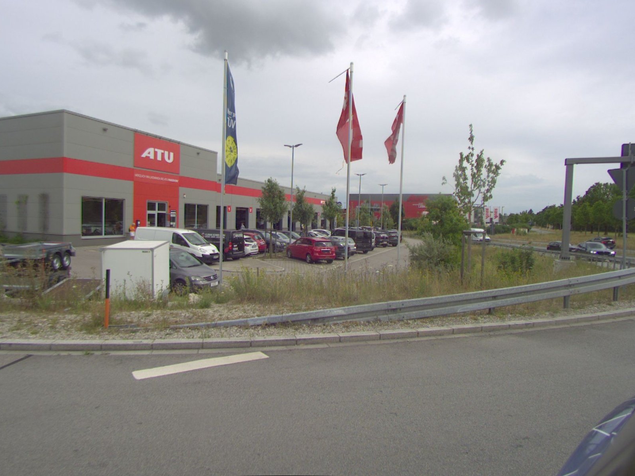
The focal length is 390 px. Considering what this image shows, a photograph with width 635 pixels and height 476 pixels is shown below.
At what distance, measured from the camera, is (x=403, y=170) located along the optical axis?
55.0 ft

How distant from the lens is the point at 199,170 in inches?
1533

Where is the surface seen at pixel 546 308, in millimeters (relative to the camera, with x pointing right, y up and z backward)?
(4075, -1215, -7379)

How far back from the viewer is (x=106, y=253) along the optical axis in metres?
10.3

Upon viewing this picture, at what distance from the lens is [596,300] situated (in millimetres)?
8842

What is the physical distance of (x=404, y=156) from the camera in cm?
1676

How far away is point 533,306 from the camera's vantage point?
746 cm

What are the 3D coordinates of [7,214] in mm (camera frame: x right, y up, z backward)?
(-23099, 1667, -27716)

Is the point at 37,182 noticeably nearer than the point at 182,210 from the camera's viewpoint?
Yes

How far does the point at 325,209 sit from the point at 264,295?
1201 inches

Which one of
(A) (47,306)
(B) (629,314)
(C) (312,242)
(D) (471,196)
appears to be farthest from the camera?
(C) (312,242)

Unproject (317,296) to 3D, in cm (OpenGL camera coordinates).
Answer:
(0, -122, -853)

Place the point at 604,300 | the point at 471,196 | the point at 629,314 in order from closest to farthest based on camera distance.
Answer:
the point at 629,314
the point at 604,300
the point at 471,196

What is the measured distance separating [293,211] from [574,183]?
65.2 ft

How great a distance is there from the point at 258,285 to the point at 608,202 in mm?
94572

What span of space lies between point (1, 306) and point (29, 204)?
24195 millimetres

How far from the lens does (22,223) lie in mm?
27007

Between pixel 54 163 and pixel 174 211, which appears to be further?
pixel 174 211

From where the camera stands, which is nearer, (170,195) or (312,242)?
(312,242)

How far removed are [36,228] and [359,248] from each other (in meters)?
24.6

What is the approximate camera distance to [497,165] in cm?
1208

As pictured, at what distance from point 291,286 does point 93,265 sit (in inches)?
179

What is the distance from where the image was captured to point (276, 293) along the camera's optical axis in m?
8.03
